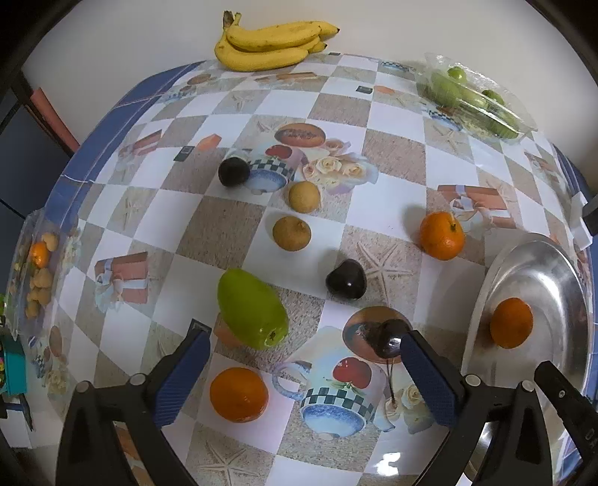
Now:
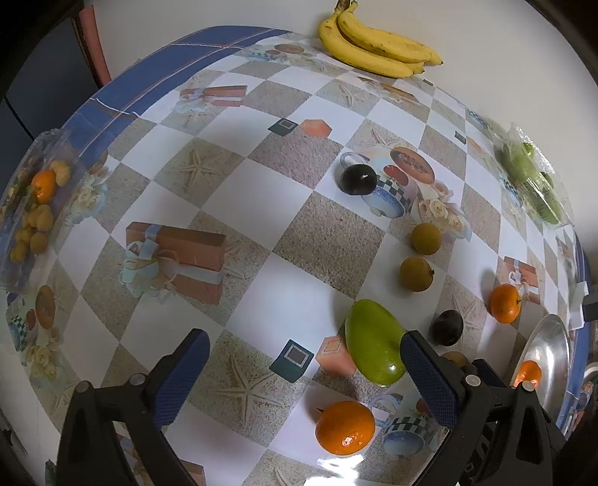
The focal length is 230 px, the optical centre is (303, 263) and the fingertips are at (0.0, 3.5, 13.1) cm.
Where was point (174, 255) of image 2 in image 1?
[120, 276]
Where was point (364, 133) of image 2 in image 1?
[250, 128]
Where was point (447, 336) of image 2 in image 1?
[348, 288]
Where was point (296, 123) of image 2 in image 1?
[193, 145]
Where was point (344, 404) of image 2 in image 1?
[230, 371]
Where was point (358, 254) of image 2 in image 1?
[239, 234]
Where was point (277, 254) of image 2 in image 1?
[178, 253]
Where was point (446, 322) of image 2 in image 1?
[335, 273]
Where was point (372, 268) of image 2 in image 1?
[253, 242]
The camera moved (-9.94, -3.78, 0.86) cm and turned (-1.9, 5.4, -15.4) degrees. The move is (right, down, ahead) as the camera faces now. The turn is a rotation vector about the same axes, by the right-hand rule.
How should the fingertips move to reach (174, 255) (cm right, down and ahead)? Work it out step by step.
In image 1: (120, 276)
Lens distortion: too large to triangulate
Depth by eye ≈ 15.0 cm
Right of the camera ≈ -9.5 cm
Down from the camera ≈ -0.5 cm
From the fingertips = (right, down, depth) - fingertips = (-9.5, -0.5, 15.0) - (0.0, 3.5, 13.1) = (-9.5, -4.0, 1.9) cm
Between the fingers? no
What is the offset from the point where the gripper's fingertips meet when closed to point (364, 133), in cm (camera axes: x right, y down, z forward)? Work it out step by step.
In image 1: (250, 128)
Lens distortion: too large to triangulate
Depth by eye ≈ 20.3 cm
Right of the camera ≈ 6.4 cm
Down from the camera ≈ -13.3 cm
From the fingertips = (right, down, depth) - fingertips = (6.4, -13.3, 20.3) - (0.0, 3.5, 13.1) = (6.4, -16.8, 7.2) cm
Between the fingers? no
